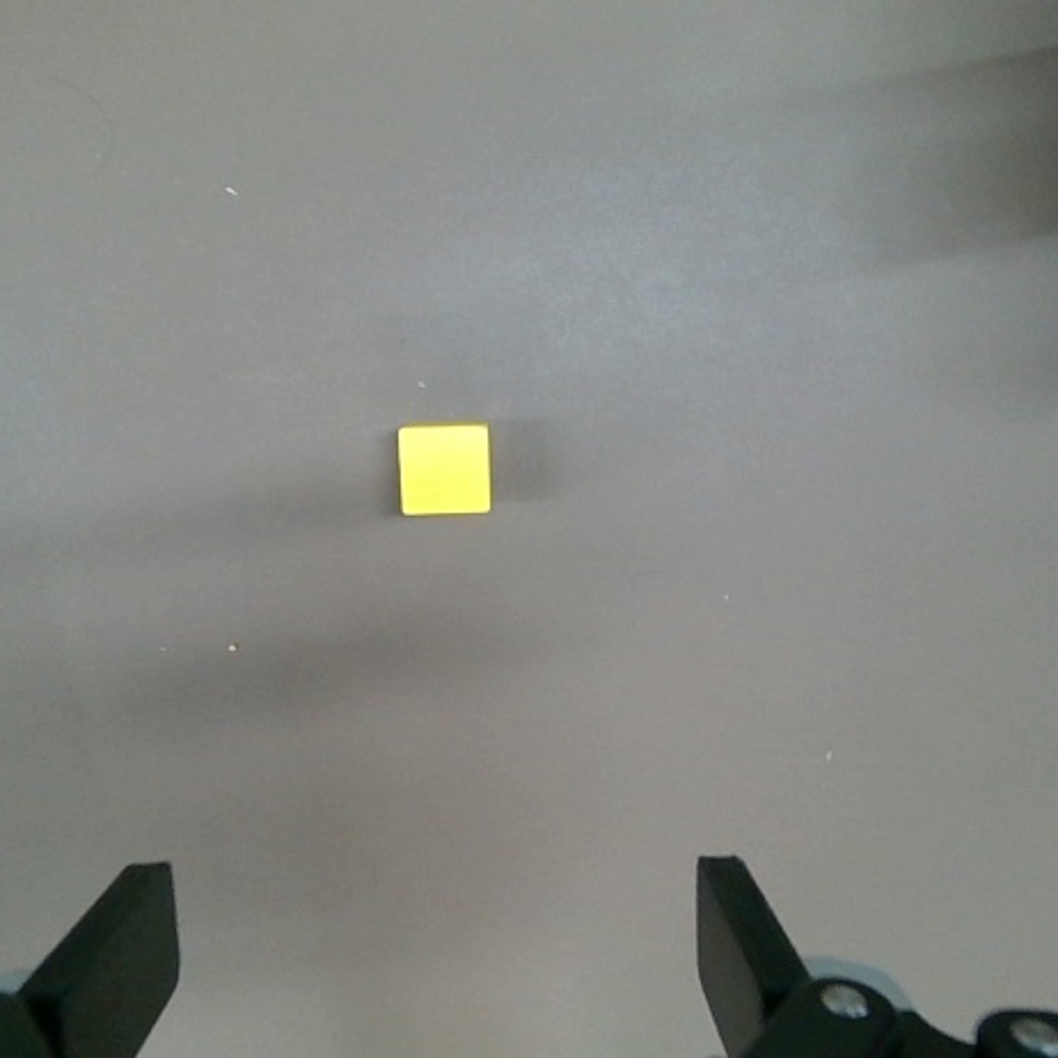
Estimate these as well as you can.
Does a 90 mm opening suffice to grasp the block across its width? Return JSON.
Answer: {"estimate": true}
